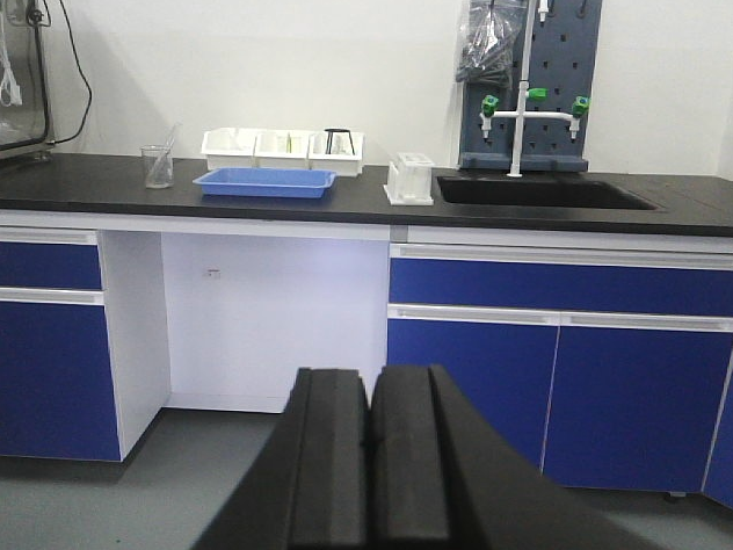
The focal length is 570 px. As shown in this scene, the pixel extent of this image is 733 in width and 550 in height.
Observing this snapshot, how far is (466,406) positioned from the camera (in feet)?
0.320

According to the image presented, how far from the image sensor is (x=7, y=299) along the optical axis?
1.348 metres

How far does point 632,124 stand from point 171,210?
1439mm

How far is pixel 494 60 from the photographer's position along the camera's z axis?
1714mm

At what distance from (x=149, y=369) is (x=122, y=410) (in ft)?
0.555

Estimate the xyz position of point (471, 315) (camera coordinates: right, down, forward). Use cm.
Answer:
(23.8, 9.1, 130.2)

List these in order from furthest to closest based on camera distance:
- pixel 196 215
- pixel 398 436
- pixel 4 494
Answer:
pixel 4 494 > pixel 196 215 > pixel 398 436

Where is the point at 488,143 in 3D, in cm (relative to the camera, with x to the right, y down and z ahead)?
(39.6, -42.6, 184.5)

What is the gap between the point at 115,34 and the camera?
72.74 inches

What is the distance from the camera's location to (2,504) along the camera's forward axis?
1.448 meters

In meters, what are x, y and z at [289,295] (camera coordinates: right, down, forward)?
(-0.228, 0.061, 1.700)

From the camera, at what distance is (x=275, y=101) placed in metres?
1.880

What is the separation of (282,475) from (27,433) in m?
1.641

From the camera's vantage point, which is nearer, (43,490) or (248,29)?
(43,490)

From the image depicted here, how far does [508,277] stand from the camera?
4.167 ft

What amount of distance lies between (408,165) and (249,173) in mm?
496

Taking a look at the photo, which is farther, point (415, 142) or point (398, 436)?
point (415, 142)

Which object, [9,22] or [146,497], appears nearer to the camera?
[146,497]

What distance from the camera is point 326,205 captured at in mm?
1286

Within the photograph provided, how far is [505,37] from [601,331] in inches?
37.01

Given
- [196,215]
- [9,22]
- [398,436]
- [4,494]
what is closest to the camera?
[398,436]

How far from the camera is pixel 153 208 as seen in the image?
4.091ft

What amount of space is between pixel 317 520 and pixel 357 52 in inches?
74.45
